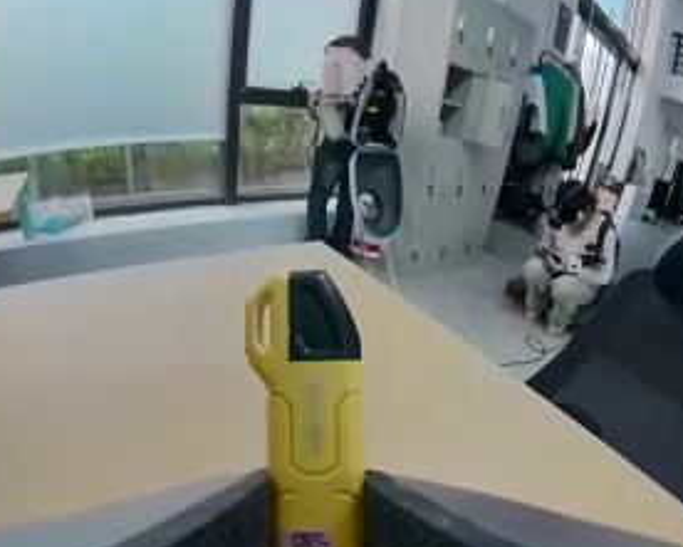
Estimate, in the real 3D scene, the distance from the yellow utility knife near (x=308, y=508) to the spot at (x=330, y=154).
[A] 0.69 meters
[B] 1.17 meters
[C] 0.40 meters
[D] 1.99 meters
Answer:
D
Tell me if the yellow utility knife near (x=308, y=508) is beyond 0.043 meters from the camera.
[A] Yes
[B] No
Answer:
A
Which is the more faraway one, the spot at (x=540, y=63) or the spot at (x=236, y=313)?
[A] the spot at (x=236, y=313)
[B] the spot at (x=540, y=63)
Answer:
B
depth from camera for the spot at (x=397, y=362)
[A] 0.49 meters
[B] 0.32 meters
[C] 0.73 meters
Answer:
A
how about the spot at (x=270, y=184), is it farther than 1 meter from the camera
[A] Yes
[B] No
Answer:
A
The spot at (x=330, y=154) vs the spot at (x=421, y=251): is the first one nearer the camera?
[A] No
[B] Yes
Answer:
B
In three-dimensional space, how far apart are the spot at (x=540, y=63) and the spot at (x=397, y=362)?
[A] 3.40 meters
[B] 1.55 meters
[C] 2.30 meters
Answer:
A
